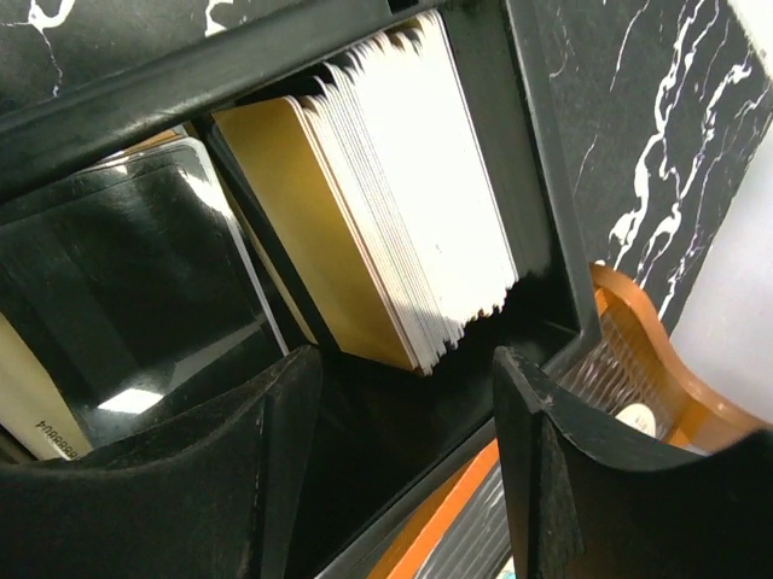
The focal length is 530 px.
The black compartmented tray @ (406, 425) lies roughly 21 mm from the fingertips.
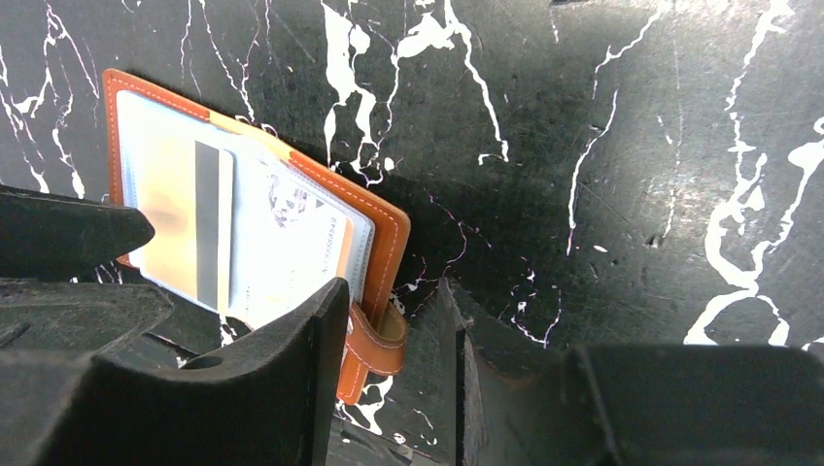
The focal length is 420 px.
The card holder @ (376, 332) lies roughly 27 mm from the fingertips.
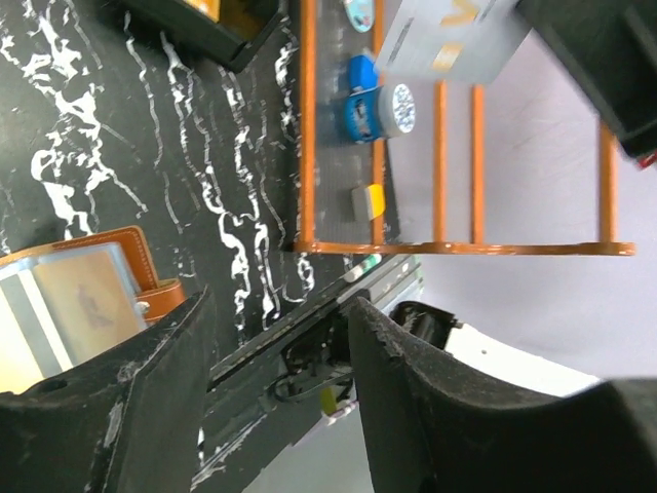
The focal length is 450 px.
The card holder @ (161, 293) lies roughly 161 mm from the fingertips.
